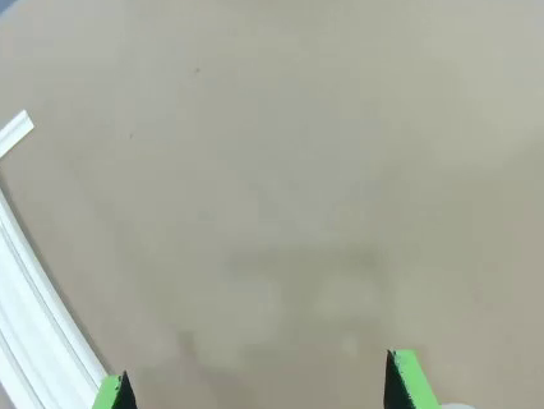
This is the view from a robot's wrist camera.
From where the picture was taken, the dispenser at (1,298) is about 24.5 centimetres away.
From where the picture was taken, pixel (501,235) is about 23.7 centimetres away.
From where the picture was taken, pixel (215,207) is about 25.4 centimetres away.
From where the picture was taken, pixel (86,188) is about 26.3 centimetres away.
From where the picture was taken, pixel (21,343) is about 24.0 centimetres away.
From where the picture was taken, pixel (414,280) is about 23.7 centimetres away.
